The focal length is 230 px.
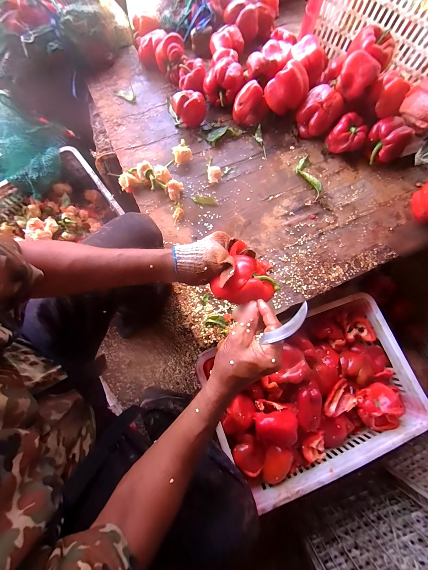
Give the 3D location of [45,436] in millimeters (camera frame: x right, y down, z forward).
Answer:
(-246, 221, 331)

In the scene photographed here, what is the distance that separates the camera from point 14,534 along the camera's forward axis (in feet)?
0.65

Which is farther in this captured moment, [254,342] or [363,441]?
[363,441]

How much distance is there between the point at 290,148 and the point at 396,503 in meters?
1.04

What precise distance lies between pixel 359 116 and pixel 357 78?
0.08 metres

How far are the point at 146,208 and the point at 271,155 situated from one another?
1.241 feet

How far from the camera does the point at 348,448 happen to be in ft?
1.86

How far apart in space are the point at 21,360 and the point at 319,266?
644 millimetres

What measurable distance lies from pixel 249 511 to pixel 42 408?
359 mm

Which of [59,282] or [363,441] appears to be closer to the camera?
[59,282]

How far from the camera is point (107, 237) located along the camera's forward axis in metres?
0.45

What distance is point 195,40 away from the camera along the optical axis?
727 mm

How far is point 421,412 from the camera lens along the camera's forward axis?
0.57 metres

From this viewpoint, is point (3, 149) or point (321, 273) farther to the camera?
point (3, 149)

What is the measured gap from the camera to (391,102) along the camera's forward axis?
1.829ft

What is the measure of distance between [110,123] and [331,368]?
3.015 feet

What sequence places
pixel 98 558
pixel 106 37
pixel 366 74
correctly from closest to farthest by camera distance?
pixel 98 558, pixel 366 74, pixel 106 37

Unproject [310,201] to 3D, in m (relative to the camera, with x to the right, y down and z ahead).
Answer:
(0.256, -0.223, 0.602)

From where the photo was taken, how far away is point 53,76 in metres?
0.74

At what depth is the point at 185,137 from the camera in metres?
0.65

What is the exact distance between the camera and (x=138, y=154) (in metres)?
0.63

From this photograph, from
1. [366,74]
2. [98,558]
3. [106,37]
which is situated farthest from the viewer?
[106,37]

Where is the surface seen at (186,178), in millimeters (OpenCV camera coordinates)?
(-76, -291, 617)
